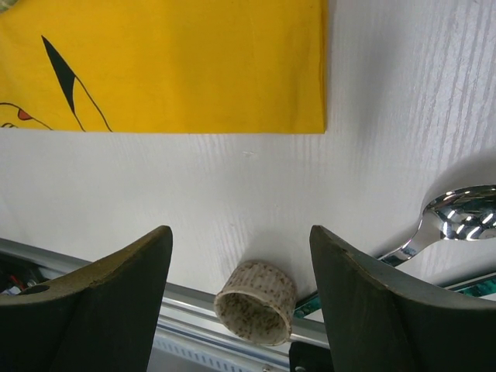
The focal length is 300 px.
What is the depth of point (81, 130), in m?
0.27
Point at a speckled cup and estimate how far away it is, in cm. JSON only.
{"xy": [253, 305], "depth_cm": 30.0}
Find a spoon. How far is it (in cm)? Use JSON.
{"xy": [460, 215], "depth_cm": 17.1}
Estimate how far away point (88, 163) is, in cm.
29.6
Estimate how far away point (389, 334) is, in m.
0.07
